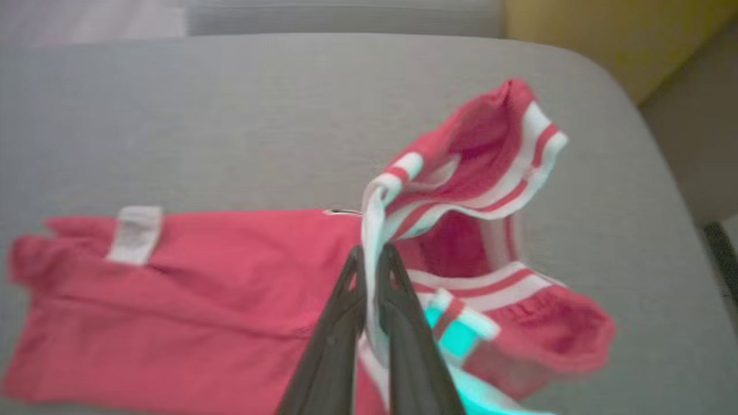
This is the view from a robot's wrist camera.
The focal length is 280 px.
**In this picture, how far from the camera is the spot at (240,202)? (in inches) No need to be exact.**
9 in

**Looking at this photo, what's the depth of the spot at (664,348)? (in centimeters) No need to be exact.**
21 cm

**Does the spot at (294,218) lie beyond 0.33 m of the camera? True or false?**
false

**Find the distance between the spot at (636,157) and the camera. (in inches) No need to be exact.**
11 in

